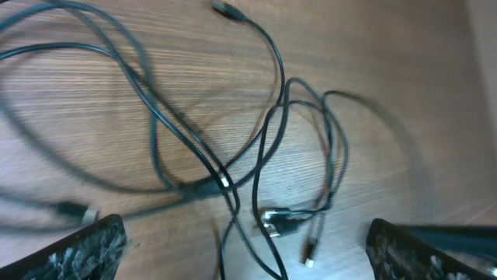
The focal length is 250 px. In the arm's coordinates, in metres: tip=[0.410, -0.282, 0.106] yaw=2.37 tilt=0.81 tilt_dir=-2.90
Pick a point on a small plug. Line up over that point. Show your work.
Small plug: pixel (225, 12)
Spot straight below the gripper: (173, 209)
Error right in the picture ~ 0.034 m
Error up in the picture ~ 0.183 m
Picture right, in the arm's axes = (cos(yaw), sin(yaw)) = (cos(2.37), sin(2.37)) = (-0.717, 0.697)
Picture up, in the arm's axes = (-sin(yaw), cos(yaw)) = (-0.697, -0.717)
Move = error right * picture right + error up * picture up = 0.034 * (-0.717, 0.697) + 0.183 * (-0.697, -0.717) = (-0.152, -0.108) m
New position = tip + move = (0.410, -0.282) + (-0.152, -0.108) = (0.258, -0.390) m
Length of the move = sqrt((-0.152)**2 + (-0.108)**2) = 0.186 m
Lined up before moving (within 0.02 m)? 0.186 >= 0.02, so no
